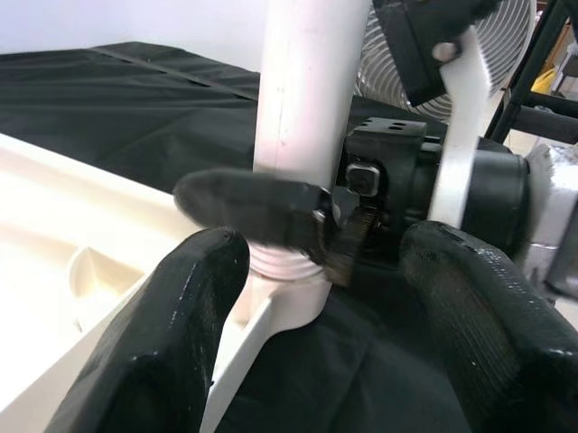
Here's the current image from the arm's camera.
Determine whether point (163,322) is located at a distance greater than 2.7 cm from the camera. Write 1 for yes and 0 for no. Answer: 1
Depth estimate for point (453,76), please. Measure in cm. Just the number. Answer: 11.0
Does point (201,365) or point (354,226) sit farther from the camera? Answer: point (354,226)
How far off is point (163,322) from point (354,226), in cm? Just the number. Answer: 8.0
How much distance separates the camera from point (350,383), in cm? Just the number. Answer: 16.3
